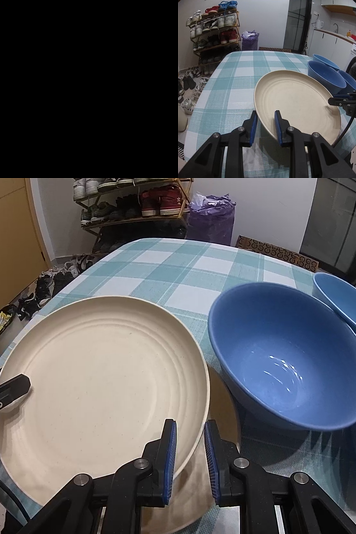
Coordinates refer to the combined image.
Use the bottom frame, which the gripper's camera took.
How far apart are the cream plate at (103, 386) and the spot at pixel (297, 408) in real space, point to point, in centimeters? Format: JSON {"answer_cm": 19.4}
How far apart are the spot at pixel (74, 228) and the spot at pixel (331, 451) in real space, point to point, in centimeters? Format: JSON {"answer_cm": 198.1}
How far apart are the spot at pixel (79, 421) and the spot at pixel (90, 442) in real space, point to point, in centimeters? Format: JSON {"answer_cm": 2.2}
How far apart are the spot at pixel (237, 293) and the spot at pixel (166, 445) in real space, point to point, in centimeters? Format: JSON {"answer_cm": 15.8}
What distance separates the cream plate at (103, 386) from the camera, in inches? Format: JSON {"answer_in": 6.5}
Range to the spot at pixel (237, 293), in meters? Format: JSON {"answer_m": 0.185}
